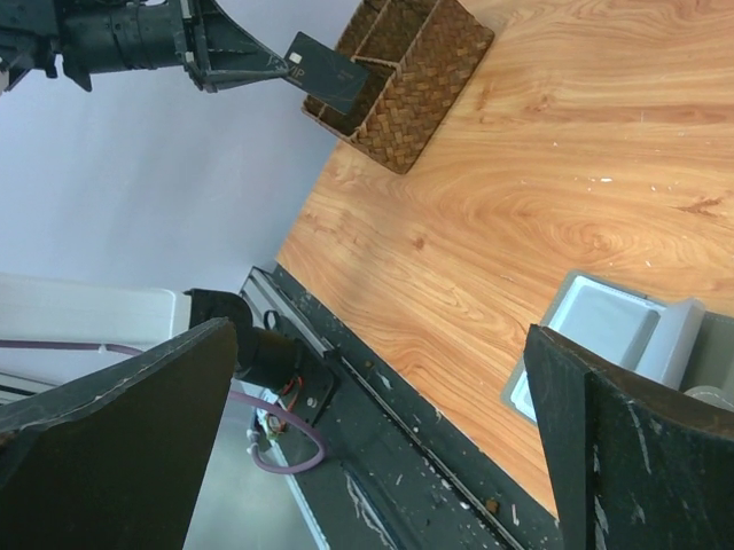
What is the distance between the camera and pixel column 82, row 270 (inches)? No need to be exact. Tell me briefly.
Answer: 30 inches from the camera.
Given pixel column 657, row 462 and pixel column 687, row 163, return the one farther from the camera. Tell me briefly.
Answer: Pixel column 687, row 163.
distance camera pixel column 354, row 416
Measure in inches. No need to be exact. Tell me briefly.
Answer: It's about 19 inches away.
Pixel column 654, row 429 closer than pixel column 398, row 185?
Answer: yep
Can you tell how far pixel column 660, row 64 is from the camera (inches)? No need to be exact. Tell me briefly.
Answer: Looks like 14 inches.
